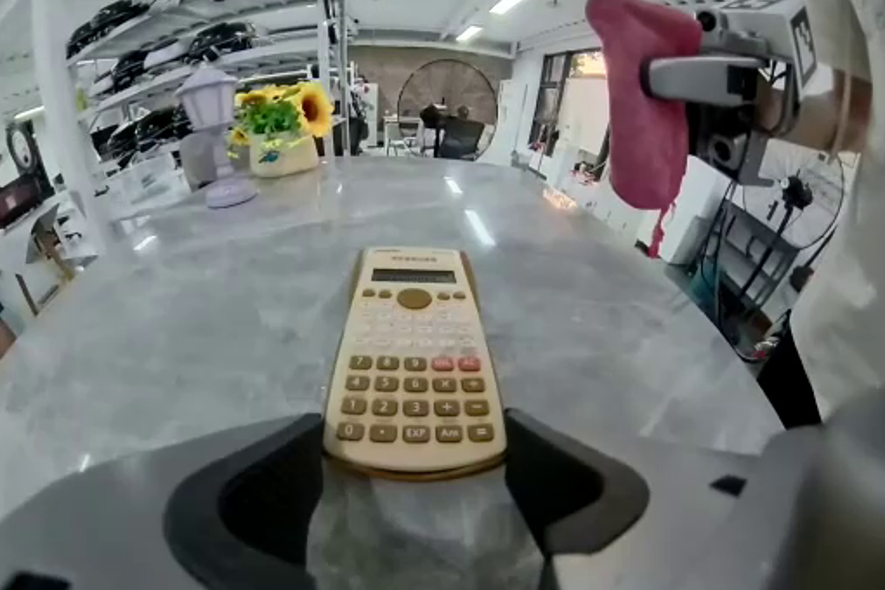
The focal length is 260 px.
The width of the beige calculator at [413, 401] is 73 millimeters.
